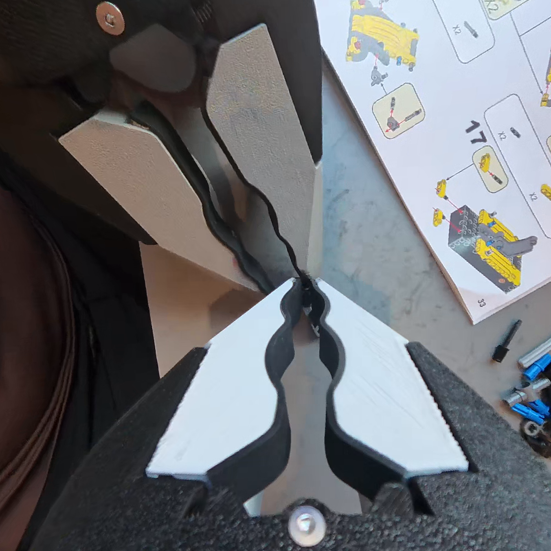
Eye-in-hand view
Is point (400, 176) further away from the camera than point (282, 179)?

yes

what is distance of point (230, 379) to the camera
Say it as you would aloud.

eight centimetres

Compute the depth of point (387, 48) in camera coordinates. Say it as you would aloud.

sixteen centimetres

Estimate depth: point (101, 133). Say it as you would aloud.

eleven centimetres

What is the true 3D distance from point (400, 176) to point (101, 133)? Say it as you would aloud.

thirteen centimetres

depth of point (420, 533)
Say it as you would aloud.

four centimetres

Please verify whether the lens is less than 40 centimetres from point (48, 288).

yes

